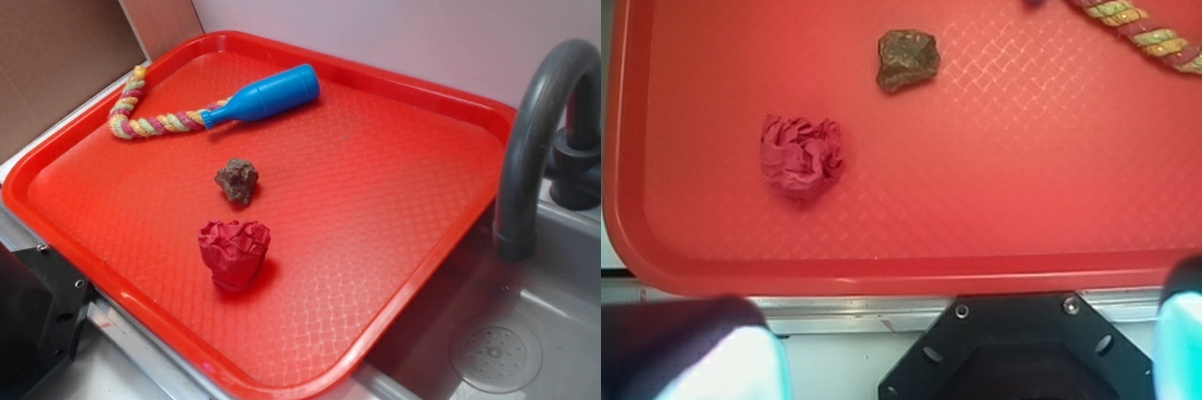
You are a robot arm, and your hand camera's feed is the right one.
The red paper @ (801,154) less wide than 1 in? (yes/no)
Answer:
No.
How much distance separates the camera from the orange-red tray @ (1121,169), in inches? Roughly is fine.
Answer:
Around 12 in.
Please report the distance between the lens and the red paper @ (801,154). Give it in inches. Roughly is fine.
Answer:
Around 10 in.
